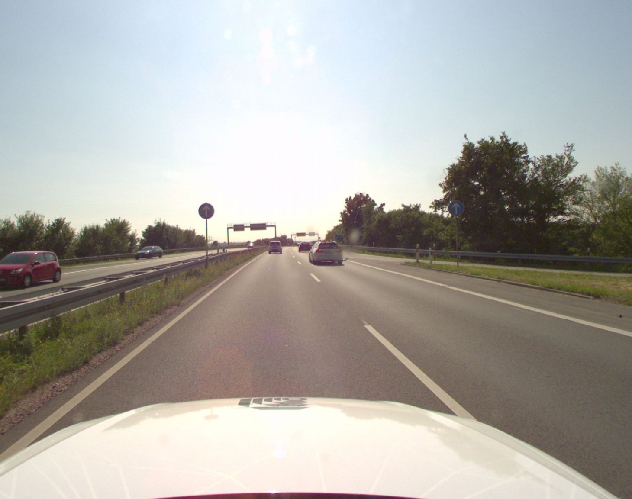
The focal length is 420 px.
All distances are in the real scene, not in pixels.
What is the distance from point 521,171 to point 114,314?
102 feet

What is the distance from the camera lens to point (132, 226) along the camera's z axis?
189 ft

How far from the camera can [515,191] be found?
31497mm

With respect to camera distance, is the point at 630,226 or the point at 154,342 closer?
the point at 154,342

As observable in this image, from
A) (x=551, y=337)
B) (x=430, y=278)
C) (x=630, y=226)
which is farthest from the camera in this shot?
(x=630, y=226)

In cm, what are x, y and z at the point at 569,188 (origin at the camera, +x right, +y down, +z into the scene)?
(1674, -411, 3049)

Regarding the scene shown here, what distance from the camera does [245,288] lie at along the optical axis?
12.9 m

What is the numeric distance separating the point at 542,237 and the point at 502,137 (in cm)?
801

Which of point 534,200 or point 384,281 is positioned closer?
point 384,281

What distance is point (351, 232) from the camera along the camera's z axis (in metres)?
69.6

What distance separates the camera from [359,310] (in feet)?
29.7

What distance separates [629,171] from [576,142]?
14.8m

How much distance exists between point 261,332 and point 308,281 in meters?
8.98

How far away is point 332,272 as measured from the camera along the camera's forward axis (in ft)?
65.0

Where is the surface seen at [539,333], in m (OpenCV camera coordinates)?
(3.39, 1.27, 7.02)

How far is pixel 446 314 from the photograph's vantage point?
874 cm

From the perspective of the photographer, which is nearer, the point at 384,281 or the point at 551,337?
the point at 551,337

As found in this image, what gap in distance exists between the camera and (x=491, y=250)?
3422 cm

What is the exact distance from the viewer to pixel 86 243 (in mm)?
50093

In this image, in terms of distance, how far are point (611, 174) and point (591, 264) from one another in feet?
63.1

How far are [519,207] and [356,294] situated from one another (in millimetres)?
25281

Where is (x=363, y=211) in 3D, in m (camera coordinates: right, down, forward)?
(6.11, -5.24, 58.97)

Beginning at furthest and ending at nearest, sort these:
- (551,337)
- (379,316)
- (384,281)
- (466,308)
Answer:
(384,281)
(466,308)
(379,316)
(551,337)
